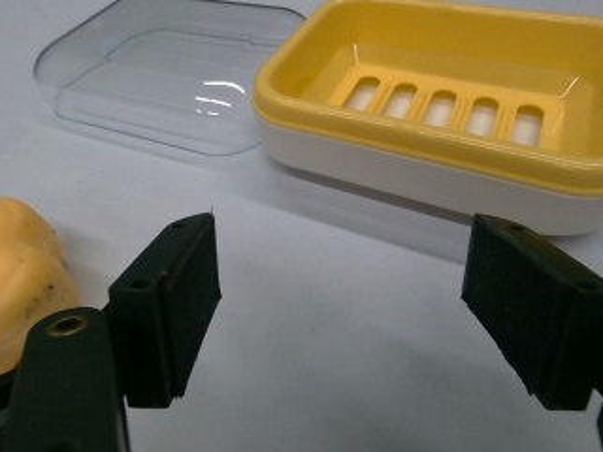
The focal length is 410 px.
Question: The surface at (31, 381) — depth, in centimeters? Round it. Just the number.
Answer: 5

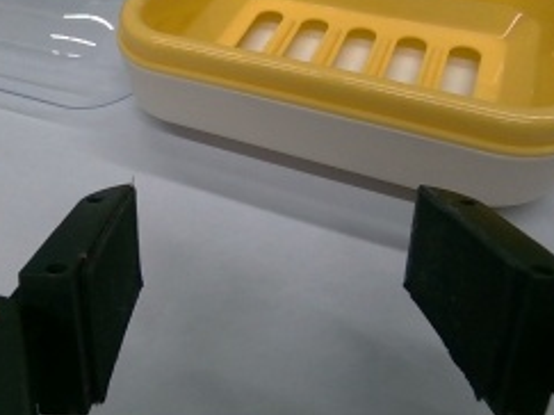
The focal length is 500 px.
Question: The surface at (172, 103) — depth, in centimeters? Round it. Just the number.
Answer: 14

